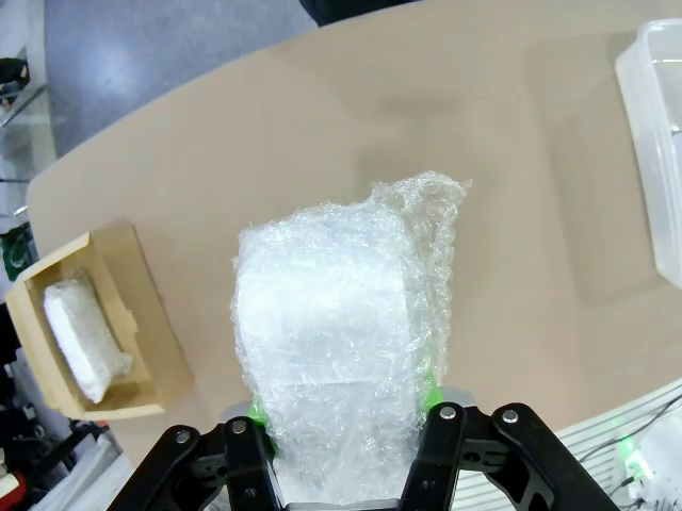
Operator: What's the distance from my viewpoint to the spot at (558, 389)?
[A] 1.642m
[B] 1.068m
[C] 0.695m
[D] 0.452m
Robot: [D] 0.452m
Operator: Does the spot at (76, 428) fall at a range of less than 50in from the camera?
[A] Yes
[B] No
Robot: [B] No
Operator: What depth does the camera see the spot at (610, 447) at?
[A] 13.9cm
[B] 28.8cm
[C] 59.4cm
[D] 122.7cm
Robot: [C] 59.4cm
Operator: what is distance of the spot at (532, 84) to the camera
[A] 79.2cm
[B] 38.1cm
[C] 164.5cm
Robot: [B] 38.1cm
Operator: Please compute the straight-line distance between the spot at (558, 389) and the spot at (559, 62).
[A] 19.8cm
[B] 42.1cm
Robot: [B] 42.1cm
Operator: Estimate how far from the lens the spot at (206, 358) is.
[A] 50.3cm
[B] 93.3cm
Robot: [A] 50.3cm
